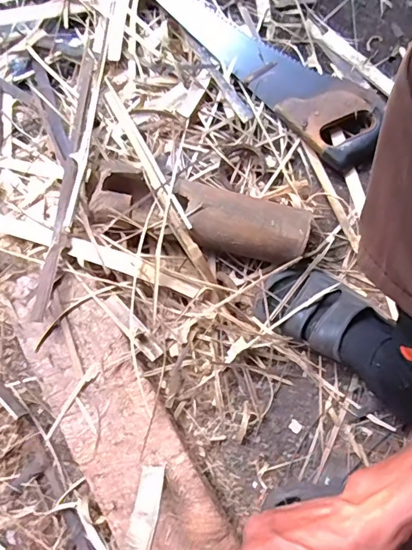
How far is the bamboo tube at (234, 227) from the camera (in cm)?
60.8
